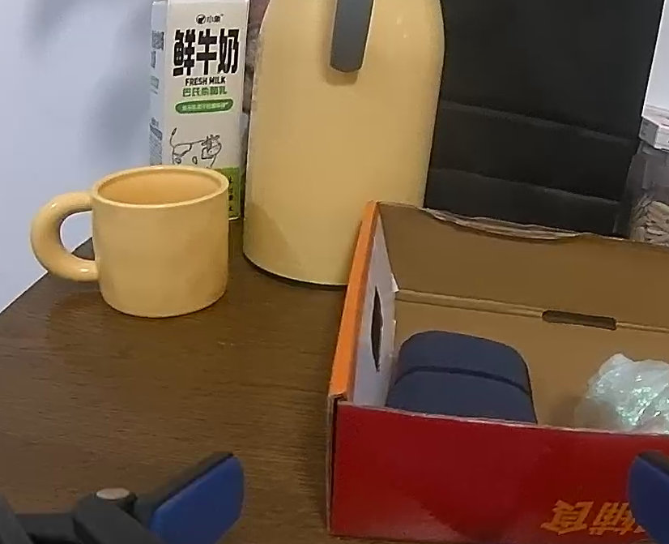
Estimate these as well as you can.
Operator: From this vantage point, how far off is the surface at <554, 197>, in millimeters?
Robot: Depth: 532 mm.
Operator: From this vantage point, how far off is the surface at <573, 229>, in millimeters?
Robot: Depth: 537 mm.
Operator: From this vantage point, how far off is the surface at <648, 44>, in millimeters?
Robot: Depth: 456 mm.
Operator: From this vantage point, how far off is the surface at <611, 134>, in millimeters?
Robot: Depth: 497 mm.
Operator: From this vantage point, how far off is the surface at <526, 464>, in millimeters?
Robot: Depth: 203 mm.
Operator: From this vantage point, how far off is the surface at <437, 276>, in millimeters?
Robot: Depth: 424 mm.
